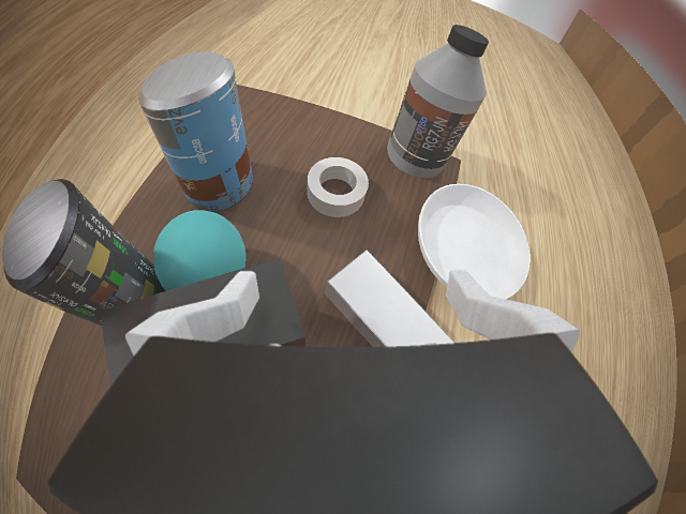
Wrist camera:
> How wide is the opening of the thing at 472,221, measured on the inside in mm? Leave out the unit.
111
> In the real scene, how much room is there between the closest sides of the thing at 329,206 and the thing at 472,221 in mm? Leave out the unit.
49
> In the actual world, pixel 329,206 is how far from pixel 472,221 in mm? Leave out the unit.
137
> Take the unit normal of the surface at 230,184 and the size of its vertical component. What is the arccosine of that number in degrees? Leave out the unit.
90
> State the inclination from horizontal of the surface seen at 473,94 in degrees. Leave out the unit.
56
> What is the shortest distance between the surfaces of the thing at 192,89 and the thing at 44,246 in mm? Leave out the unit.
62
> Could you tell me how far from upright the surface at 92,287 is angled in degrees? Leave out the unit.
0
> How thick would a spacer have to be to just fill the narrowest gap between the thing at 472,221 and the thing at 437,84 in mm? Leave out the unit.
27
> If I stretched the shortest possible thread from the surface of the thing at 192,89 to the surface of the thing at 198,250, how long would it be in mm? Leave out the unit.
23
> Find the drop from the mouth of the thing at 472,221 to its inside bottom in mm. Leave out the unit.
19
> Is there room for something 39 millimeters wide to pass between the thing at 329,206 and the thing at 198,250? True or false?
true
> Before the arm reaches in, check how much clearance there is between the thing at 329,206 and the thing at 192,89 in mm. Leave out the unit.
51
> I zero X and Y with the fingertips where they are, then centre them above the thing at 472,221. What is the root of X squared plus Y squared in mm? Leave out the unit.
144
